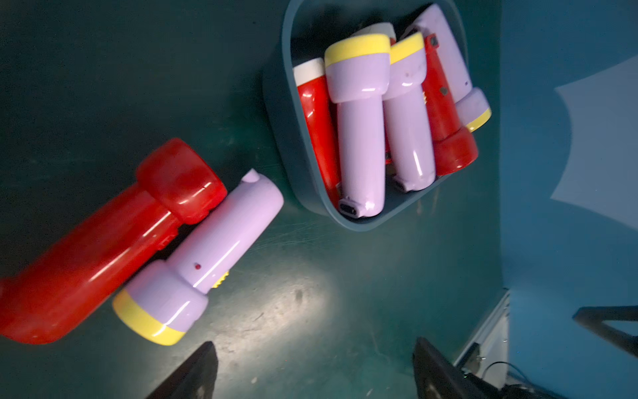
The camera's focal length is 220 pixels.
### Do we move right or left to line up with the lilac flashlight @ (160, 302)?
I'd say left.

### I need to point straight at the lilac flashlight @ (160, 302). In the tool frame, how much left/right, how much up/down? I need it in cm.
Go 9.5 cm to the left and 2.1 cm down.

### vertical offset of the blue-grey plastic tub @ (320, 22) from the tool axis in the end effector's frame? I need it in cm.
Move 13.4 cm up.

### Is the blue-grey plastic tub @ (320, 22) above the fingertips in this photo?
Yes.

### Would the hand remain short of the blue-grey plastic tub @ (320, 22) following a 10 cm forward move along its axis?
yes

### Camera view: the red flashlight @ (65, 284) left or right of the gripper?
I'd say left.

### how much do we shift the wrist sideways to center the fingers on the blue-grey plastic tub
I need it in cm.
About 0.4 cm to the right.

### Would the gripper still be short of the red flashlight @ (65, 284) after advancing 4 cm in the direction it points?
no

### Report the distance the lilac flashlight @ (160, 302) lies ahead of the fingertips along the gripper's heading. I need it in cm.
3.5 cm in the pointing direction.

